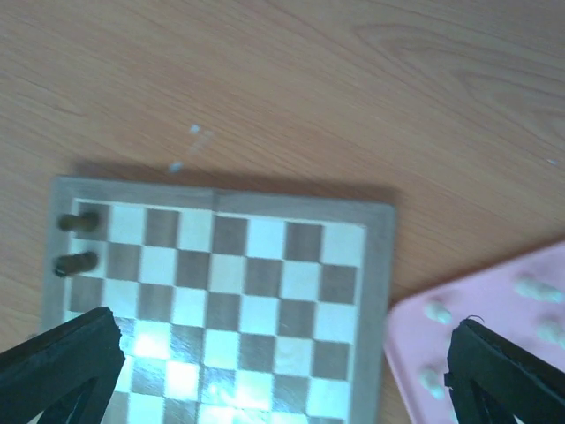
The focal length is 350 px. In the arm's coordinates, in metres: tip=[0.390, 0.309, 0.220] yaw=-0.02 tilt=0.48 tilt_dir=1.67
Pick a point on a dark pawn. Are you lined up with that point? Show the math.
Dark pawn: pixel (67, 265)
Going straight down, the gripper lands at: (301, 259)
Offset right in the picture ≈ -0.171 m
Offset up in the picture ≈ -0.003 m
Picture right, in the arm's axes = (cos(yaw), sin(yaw)) = (cos(-0.02), sin(-0.02)) = (1.000, -0.020)
Picture up, in the arm's axes = (-sin(yaw), cos(yaw)) = (0.020, 1.000)
Move = offset right · picture right + offset up · picture up = -0.171 · (1.000, -0.020) + (-0.003) · (0.020, 1.000) = (-0.171, 0.000) m
New position = tip + move = (0.390, 0.309) + (-0.171, 0.000) = (0.219, 0.309) m
Length of the move = √((-0.171)² + 0.000²) = 0.171 m
Lined up (within 0.02 m)? 0.171 ≥ 0.02, so no
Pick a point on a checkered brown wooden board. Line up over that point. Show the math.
Checkered brown wooden board: pixel (234, 306)
Going straight down, the gripper lands at: (301, 259)
Offset right in the picture ≈ -0.053 m
Offset up in the picture ≈ -0.039 m
Picture right, in the arm's axes = (cos(yaw), sin(yaw)) = (cos(-0.02), sin(-0.02)) = (1.000, -0.020)
Picture up, in the arm's axes = (-sin(yaw), cos(yaw)) = (0.020, 1.000)
Move = offset right · picture right + offset up · picture up = -0.053 · (1.000, -0.020) + (-0.039) · (0.020, 1.000) = (-0.054, -0.038) m
New position = tip + move = (0.390, 0.309) + (-0.054, -0.038) = (0.336, 0.271) m
Length of the move = √((-0.054)² + (-0.038)²) = 0.066 m
Lined up before moving (within 0.02 m)? 0.066 ≥ 0.02, so no
